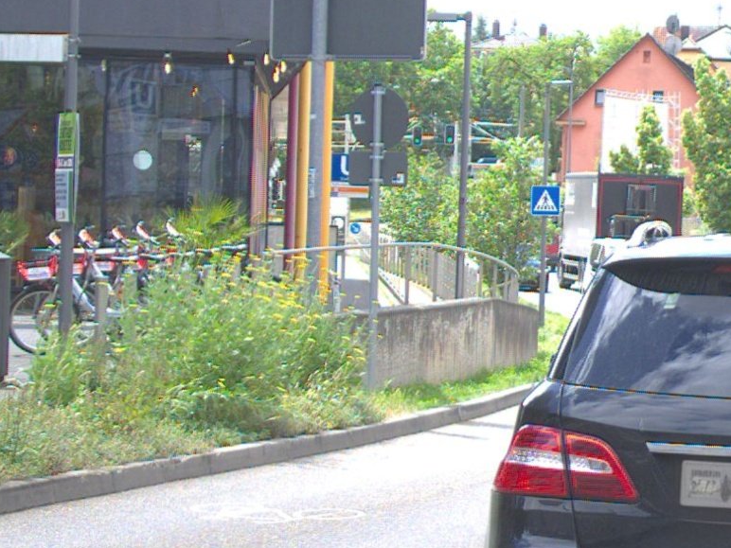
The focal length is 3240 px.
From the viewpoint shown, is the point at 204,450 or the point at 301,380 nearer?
the point at 204,450

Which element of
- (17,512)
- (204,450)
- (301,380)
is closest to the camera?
(17,512)

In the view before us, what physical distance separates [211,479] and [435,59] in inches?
476

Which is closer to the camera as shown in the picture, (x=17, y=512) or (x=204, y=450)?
(x=17, y=512)

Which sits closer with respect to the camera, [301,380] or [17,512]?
[17,512]

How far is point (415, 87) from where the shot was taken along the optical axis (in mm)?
30800

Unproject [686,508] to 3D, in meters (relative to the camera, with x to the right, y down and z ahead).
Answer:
(0.92, 0.67, 9.22)

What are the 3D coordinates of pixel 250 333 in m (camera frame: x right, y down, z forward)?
(-0.88, 0.46, 25.04)

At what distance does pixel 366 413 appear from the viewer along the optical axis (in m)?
27.0

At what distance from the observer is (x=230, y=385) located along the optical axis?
24.8 meters

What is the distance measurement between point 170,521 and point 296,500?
2014mm

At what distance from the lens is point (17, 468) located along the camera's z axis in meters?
19.4

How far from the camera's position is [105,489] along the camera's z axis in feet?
66.9

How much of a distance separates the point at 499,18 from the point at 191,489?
20163 mm

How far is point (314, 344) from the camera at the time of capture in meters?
25.2

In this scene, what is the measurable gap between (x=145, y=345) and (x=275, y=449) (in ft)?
6.19

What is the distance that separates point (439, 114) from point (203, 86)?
50.2ft

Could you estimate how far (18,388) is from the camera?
25012 mm

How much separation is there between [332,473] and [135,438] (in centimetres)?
232

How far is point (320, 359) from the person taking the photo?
25.3m

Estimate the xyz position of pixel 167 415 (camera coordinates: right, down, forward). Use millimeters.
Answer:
(-1360, 970, 22402)

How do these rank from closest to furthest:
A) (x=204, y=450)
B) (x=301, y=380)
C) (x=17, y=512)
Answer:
(x=17, y=512)
(x=204, y=450)
(x=301, y=380)

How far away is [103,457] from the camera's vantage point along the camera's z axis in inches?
823
